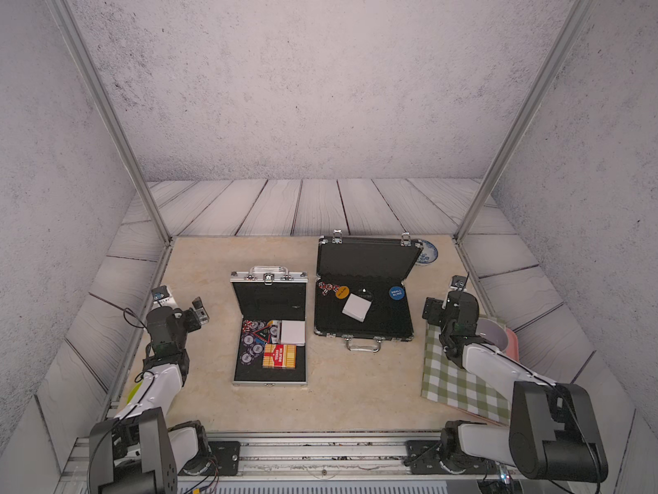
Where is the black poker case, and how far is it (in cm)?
(355, 275), 104.5 cm
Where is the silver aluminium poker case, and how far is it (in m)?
(270, 320), 0.980 m
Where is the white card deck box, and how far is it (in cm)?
(357, 307), 98.0 cm
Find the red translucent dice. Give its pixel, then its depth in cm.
(325, 287), 104.5 cm
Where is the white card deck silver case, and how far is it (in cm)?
(293, 332), 92.7 cm
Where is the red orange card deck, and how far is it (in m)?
(274, 355), 0.885 m
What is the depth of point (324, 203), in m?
1.155
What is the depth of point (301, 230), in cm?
125.4
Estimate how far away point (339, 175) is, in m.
1.071
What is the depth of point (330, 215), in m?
1.197
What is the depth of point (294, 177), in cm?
107.5
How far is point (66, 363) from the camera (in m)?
0.730
